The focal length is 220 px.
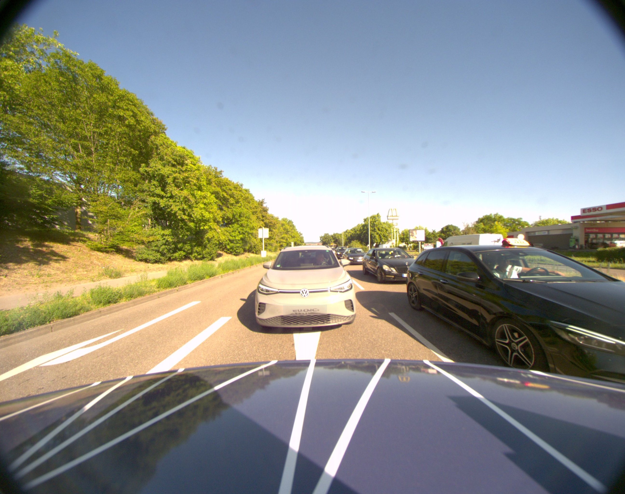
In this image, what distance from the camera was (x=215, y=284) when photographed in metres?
11.2

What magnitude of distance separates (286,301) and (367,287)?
5.92m

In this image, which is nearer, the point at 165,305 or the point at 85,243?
the point at 165,305

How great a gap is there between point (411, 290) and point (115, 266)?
1511 cm

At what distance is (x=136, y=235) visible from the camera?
597 inches

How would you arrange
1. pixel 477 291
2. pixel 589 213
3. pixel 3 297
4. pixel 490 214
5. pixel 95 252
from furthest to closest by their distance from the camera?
1. pixel 490 214
2. pixel 589 213
3. pixel 95 252
4. pixel 3 297
5. pixel 477 291

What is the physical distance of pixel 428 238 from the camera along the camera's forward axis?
6444cm

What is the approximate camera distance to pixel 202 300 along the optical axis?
24.8 feet

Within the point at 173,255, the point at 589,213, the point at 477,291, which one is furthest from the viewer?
the point at 589,213

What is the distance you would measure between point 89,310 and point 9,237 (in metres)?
10.1

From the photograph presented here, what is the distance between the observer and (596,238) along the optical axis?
3541 cm

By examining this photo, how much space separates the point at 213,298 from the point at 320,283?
5519 millimetres

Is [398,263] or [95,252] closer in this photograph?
[398,263]

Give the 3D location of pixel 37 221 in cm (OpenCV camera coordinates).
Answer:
(-1504, -153, 1194)

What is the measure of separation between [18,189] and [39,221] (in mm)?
1770

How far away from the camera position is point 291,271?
4669 mm

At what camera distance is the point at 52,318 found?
4.67 meters

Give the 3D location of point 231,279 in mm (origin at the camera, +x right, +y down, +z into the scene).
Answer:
(-4804, 1752, 12895)

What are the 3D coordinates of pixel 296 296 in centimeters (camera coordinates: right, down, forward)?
(-29, 78, 366)

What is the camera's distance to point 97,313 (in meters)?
5.68

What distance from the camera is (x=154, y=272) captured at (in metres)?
13.4

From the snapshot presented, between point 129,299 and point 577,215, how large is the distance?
55060mm

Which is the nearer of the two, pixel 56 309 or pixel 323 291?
pixel 323 291
